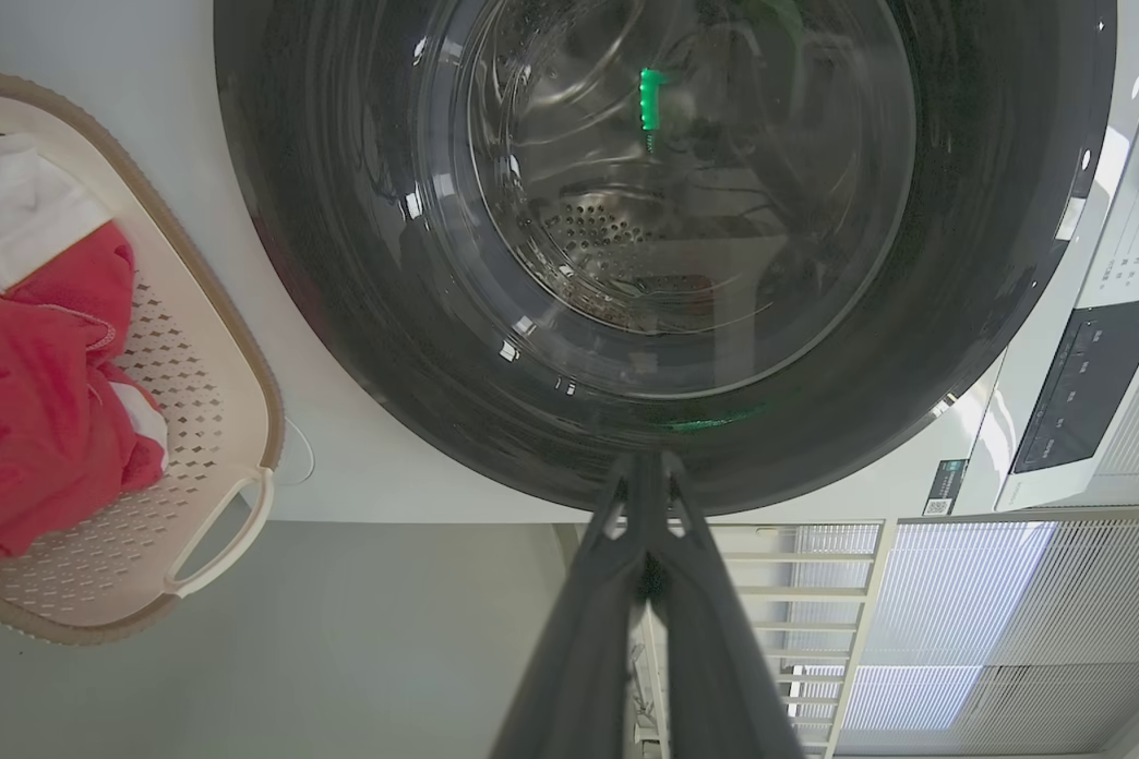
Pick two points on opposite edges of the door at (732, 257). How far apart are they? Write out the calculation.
Actual size ≈ 46.9 cm
Opposite edges: (270, 257), (1057, 257)
Size in the image = 1057 - 270 = 787 px
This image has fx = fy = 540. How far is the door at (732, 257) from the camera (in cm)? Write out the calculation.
Depth = focal length · actual size / size in the image = 540 · 46.9 / 787 = 32.2 cm
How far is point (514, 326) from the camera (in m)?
0.39
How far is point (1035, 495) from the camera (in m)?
0.45
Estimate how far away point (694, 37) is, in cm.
30.6
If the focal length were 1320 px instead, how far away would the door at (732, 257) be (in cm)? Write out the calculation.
Depth = focal length · actual size / size in the image = 1320 · 46.9 / 787 = 78.7 cm
